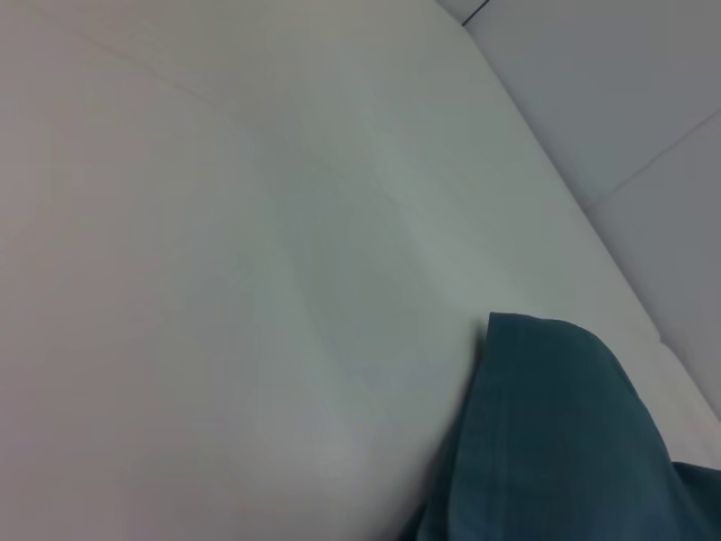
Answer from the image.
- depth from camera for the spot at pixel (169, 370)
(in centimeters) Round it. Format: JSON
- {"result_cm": 21}
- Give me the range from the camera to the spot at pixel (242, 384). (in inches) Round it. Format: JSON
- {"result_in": 9}
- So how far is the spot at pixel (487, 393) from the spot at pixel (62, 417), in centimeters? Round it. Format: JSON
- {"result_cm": 20}
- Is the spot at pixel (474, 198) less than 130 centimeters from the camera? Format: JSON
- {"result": true}
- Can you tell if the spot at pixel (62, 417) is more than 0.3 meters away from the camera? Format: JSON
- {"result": false}
